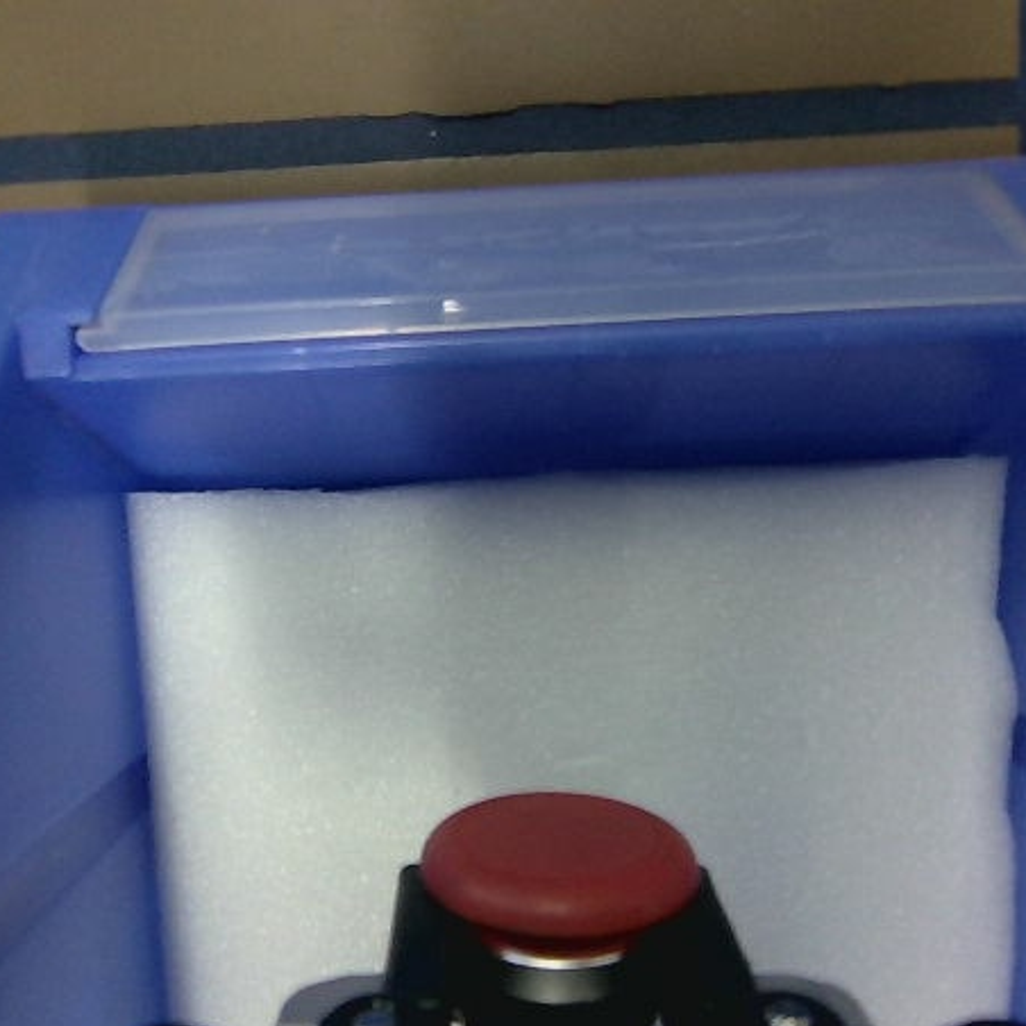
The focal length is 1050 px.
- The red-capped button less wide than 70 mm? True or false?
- True
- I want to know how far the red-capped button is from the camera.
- Close to 133 mm.
